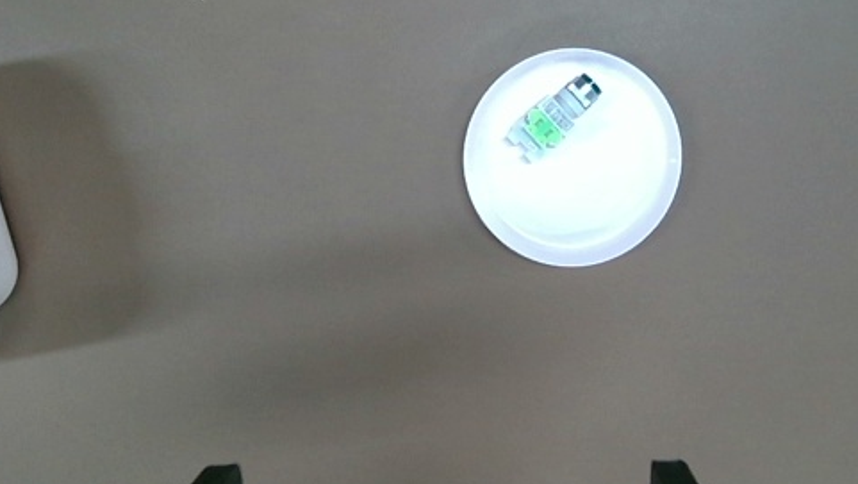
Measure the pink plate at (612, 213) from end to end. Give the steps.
Physical span ≈ 18.6 cm
Endpoints: (462, 158), (682, 158)
Span in pixels = 682 − 462 = 220 px
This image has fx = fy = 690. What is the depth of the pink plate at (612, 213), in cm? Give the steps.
Distance from the camera = focal length × physical span ÷ span in pixels = 690 × 18.6 ÷ 220 = 58.3 cm
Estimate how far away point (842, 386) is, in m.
0.628
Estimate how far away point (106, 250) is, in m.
0.622
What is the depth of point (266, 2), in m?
0.585
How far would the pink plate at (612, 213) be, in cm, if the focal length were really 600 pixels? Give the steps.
Distance from the camera = focal length × physical span ÷ span in pixels = 600 × 18.6 ÷ 220 = 50.7 cm
